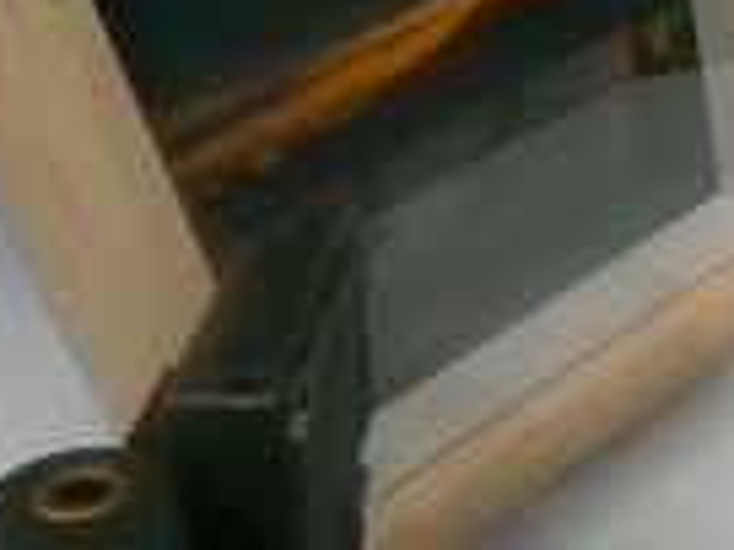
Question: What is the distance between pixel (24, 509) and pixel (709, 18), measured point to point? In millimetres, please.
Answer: 129

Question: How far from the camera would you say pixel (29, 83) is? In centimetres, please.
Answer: 9.7

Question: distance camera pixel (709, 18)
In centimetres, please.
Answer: 16.6

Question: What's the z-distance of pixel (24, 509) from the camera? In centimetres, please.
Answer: 6.9

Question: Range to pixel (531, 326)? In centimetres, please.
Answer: 17.1

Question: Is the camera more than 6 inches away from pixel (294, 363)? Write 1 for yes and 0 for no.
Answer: 0

